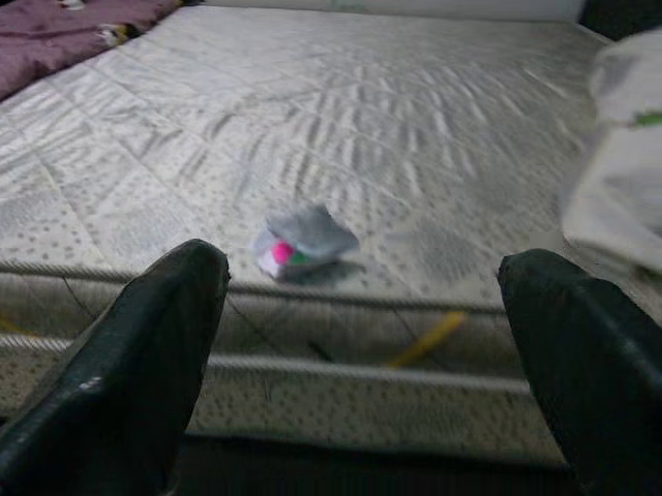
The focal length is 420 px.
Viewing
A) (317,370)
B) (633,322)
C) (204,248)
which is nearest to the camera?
(633,322)

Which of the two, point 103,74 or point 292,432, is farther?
point 103,74

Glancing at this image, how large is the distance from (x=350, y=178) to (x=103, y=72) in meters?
0.625

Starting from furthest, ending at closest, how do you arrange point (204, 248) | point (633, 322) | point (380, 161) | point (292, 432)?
point (380, 161) > point (292, 432) > point (204, 248) > point (633, 322)

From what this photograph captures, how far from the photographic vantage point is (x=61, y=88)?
2.504 feet

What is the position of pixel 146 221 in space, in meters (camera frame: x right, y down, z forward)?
(-0.194, -0.025, 0.444)

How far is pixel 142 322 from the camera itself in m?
0.063

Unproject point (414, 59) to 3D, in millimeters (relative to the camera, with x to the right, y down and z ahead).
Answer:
(196, -429, 969)

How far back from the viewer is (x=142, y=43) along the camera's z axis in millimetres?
1008

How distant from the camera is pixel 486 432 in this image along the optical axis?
1.354 ft

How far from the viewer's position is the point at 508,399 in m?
0.377

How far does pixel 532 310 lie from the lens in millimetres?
88

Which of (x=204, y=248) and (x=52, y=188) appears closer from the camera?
(x=204, y=248)

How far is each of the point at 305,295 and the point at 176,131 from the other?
39.3 cm

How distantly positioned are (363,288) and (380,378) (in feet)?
0.261

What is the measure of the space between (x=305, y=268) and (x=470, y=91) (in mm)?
608

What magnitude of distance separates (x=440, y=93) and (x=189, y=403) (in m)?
0.812

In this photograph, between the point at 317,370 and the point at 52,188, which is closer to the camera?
the point at 317,370

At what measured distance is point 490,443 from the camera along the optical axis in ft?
1.394

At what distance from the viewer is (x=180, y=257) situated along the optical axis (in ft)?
0.280

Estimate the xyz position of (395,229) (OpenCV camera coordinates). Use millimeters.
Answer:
(69, -16, 442)

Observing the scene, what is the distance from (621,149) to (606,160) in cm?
1.7

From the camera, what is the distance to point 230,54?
3.124 feet
